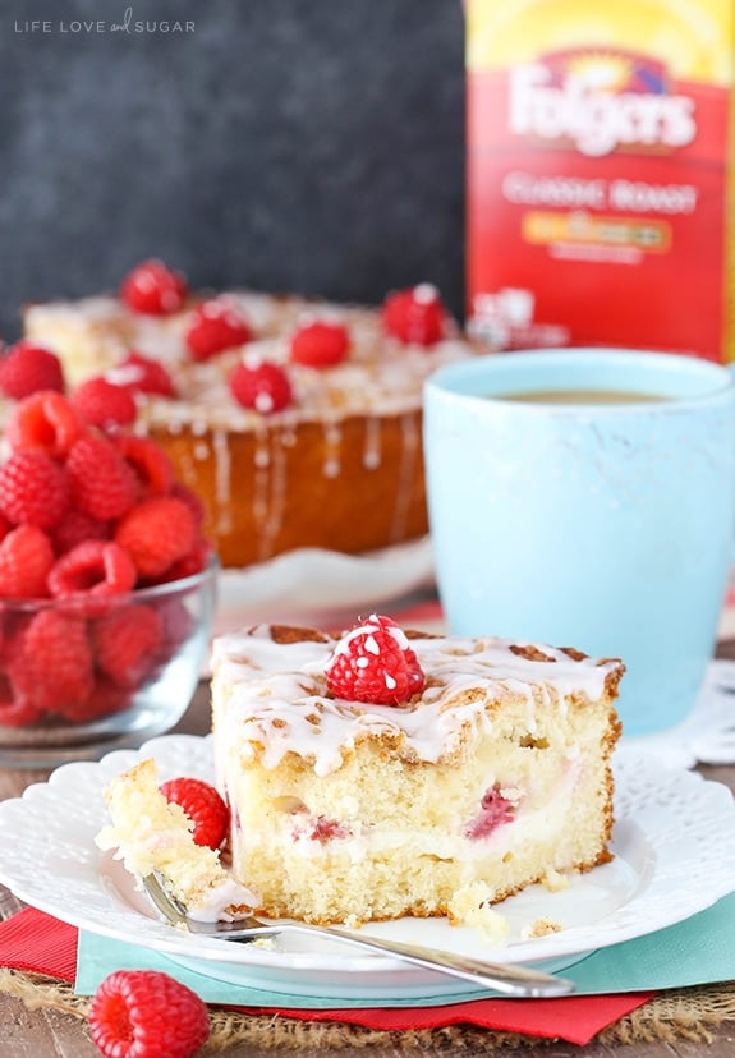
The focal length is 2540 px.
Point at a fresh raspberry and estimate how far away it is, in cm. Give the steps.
Position in the image: (53, 661)
Endpoints: (46, 709), (58, 611)
Size in pixels = sqrt((58 - 46)**2 + (709 - 611)**2) = 99 px
True size ~ 2.6 cm
Depth = focal length * true size / size in pixels = 2540 * 2.6 / 99 = 66.7 cm
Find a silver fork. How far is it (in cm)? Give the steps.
Position in the image: (408, 953)
Endpoints: (151, 900), (573, 988)
Size in pixels = sqrt((573 - 151)**2 + (988 - 900)**2) = 431 px
True size ~ 9.0 cm
Depth = focal length * true size / size in pixels = 2540 * 9.0 / 431 = 53.0 cm
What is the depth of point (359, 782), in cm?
56.8
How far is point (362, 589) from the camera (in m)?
0.80
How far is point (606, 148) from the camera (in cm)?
84.1
